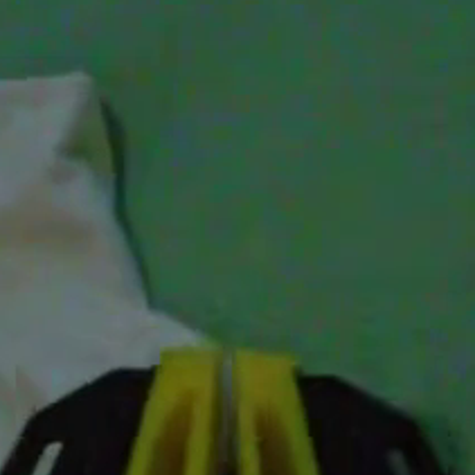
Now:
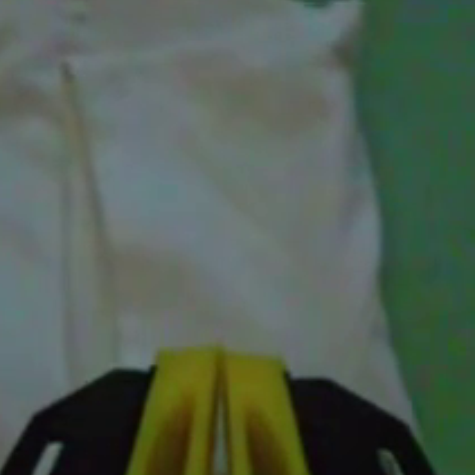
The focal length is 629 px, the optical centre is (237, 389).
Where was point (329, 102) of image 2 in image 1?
[70, 205]
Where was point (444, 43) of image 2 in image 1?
[241, 75]
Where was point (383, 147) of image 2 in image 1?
[134, 237]
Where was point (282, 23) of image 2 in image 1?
[39, 123]
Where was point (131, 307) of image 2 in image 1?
out of view
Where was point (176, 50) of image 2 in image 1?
out of view
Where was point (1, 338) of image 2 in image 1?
out of view
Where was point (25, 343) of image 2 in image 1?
out of view
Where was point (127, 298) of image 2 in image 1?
out of view
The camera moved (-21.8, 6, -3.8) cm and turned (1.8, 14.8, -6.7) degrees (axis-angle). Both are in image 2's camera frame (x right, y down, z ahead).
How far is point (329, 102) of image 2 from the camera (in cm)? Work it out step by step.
Same point in image 1: (70, 205)
Lens distortion: too large to triangulate
Depth ≈ 34.4 cm
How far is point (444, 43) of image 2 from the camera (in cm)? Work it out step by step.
Same point in image 1: (241, 75)
Lens distortion: too large to triangulate
Depth ≈ 40.0 cm
